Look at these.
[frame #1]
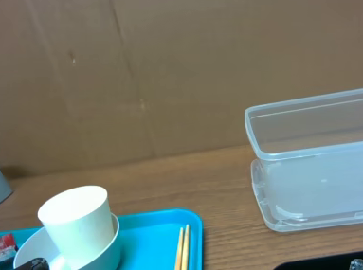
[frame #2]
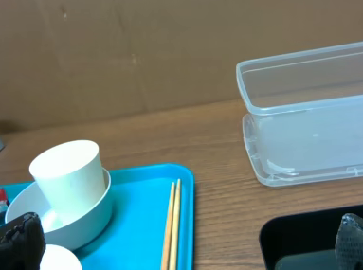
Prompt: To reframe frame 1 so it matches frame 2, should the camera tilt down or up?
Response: down

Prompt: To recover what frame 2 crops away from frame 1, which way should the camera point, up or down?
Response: up

